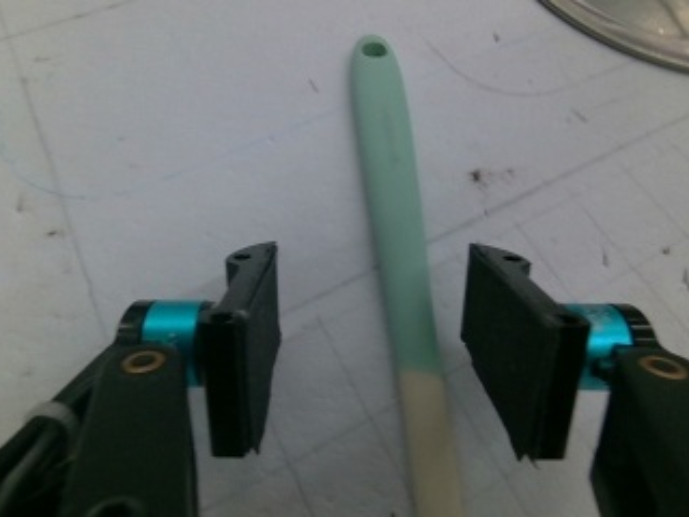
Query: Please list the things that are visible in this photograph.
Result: The photograph shows a long green and beige handle, two black gripper jaws with blue fittings, and part of a round metallic object on a marked white surface.
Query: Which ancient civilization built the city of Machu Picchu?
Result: The Inca civilization.
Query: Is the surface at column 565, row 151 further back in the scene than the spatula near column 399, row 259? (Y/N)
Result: Y
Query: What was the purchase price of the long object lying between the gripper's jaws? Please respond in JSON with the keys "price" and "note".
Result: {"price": null, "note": "The price cannot be determined from the photograph."}
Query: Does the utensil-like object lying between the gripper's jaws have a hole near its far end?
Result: Yes, it does.
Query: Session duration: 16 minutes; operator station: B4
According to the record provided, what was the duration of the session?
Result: The session lasted 16 minutes.
